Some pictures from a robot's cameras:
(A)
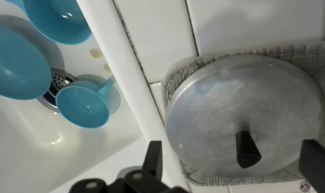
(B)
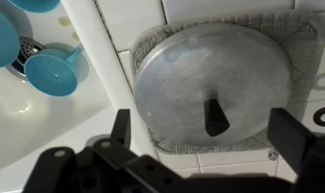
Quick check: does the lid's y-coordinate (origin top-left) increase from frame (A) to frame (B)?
No
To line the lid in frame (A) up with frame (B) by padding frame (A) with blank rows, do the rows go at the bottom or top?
Bottom
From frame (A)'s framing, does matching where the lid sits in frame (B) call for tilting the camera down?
Yes
